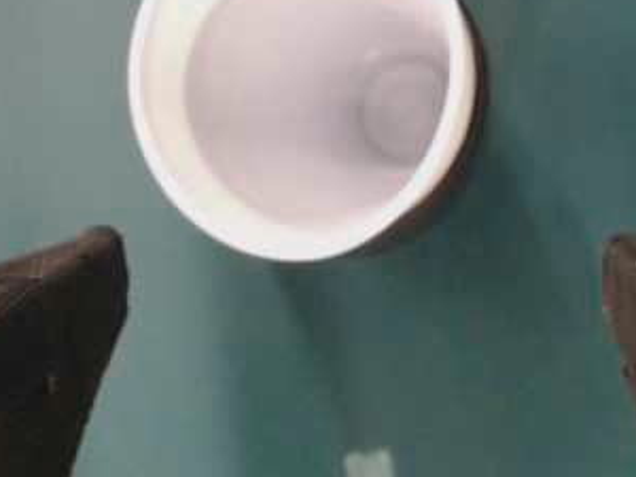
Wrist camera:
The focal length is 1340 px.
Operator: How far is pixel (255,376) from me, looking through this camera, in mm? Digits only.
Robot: 369
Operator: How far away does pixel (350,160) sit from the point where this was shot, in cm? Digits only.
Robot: 34.9
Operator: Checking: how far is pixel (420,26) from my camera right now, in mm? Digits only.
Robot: 334
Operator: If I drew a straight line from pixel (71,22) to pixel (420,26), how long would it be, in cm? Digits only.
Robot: 11.0
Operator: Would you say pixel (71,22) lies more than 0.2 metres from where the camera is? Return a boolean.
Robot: True
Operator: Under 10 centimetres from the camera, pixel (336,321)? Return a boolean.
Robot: False
